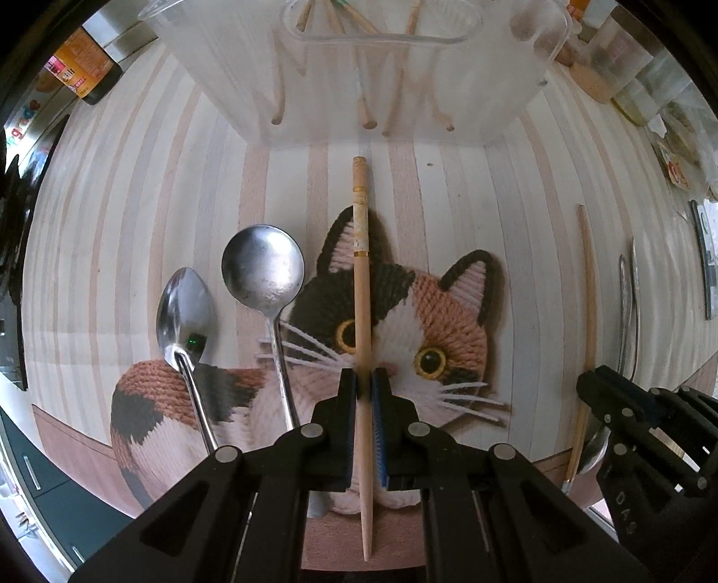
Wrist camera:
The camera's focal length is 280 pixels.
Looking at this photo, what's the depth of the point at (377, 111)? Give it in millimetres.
113 millimetres
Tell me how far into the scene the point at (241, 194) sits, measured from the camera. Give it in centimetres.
13.7 centimetres
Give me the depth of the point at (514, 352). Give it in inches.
5.0 inches
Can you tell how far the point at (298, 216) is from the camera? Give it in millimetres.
136 millimetres
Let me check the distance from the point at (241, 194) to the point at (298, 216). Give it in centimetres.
3.7 centimetres
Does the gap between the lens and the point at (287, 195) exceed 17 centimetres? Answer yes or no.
no
